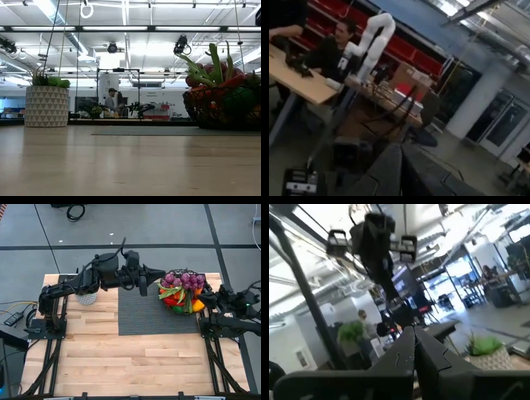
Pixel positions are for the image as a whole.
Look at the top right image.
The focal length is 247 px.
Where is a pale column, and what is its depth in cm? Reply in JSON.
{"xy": [478, 99], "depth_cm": 516.7}
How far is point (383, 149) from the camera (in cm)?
46.4
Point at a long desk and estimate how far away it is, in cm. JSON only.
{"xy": [298, 81], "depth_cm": 197.7}
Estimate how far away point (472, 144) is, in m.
5.540
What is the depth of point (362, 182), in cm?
6.9
